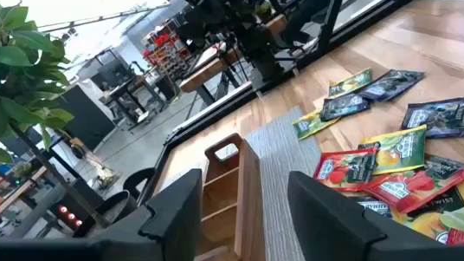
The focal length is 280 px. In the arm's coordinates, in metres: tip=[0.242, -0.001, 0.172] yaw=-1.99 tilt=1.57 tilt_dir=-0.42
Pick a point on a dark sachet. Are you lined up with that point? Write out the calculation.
Dark sachet: pixel (451, 116)
Spot straight below the gripper: below the image
Error right in the image ≈ 0.180 m
Error up in the image ≈ 0.198 m
Image right, in the arm's axes = (cos(yaw), sin(yaw)) = (cos(-1.99), sin(-1.99)) = (-0.407, -0.913)
Image up, in the arm's axes = (-sin(yaw), cos(yaw)) = (0.913, -0.407)
Move = error right × image right + error up × image up = 0.180 × (-0.407, -0.913) + 0.198 × (0.913, -0.407) = (0.108, -0.245) m
Goal = tip + move = (0.242, -0.001) + (0.108, -0.245) = (0.350, -0.246) m
Length of the move = √(0.108² + (-0.245)²) = 0.268 m
Lined up (within 0.02 m)? 0.268 ≥ 0.02, so no
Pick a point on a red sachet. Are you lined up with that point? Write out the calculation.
Red sachet: pixel (345, 167)
Spot straight below the gripper: below the image
Error right in the image ≈ 0.057 m
Error up in the image ≈ 0.216 m
Image right, in the arm's axes = (cos(yaw), sin(yaw)) = (cos(-1.99), sin(-1.99)) = (-0.407, -0.913)
Image up, in the arm's axes = (-sin(yaw), cos(yaw)) = (0.913, -0.407)
Move = error right × image right + error up × image up = 0.057 × (-0.407, -0.913) + 0.216 × (0.913, -0.407) = (0.174, -0.140) m
Goal = tip + move = (0.242, -0.001) + (0.174, -0.140) = (0.416, -0.141) m
Length of the move = √(0.174² + (-0.140)²) = 0.223 m
Lined up (within 0.02 m)? 0.223 ≥ 0.02, so no
